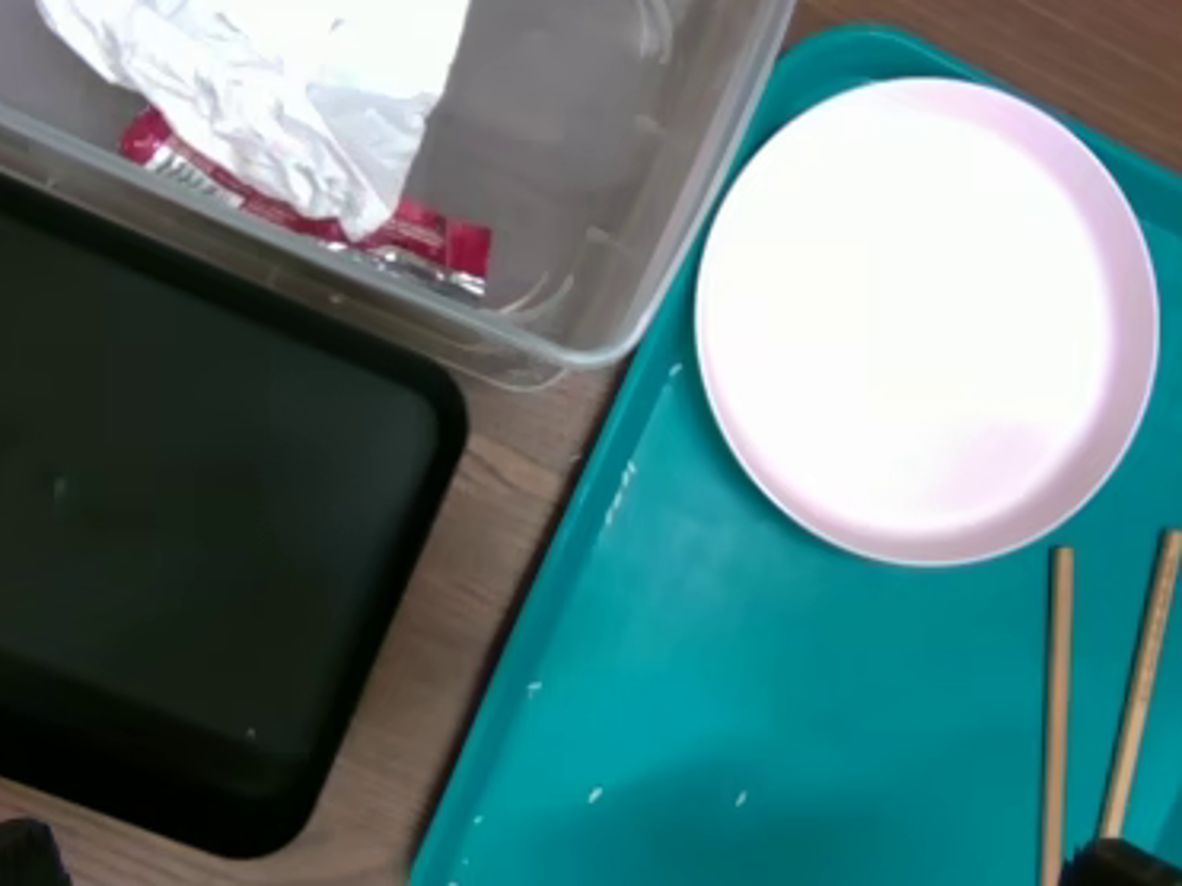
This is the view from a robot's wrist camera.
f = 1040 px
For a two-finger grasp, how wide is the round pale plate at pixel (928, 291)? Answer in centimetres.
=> 18.3 centimetres
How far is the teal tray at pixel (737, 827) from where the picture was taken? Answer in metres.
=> 0.413 metres
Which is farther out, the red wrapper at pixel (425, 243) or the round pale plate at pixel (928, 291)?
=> The round pale plate
